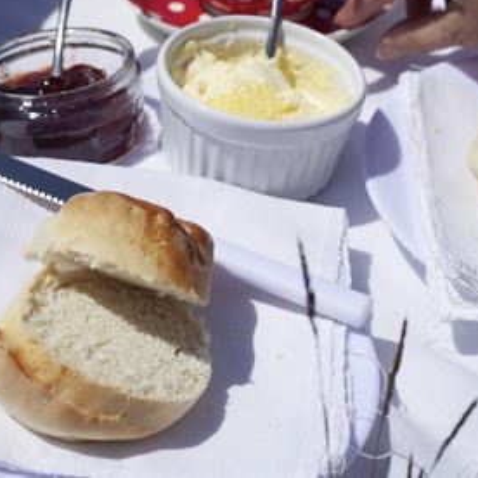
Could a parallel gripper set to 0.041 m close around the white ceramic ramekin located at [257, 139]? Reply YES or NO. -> NO
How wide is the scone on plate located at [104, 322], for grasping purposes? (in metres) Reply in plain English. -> Probably around 0.080 m.
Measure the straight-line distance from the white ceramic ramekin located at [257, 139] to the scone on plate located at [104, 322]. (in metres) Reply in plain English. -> Close to 0.122 m.
